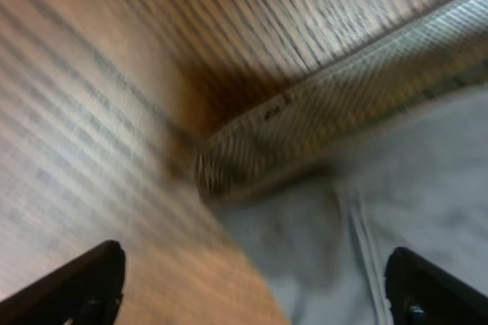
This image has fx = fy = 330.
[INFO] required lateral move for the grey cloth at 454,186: right
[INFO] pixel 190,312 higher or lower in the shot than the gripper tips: lower
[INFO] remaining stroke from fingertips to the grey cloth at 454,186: 3.6 centimetres
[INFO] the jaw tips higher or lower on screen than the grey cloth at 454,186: lower
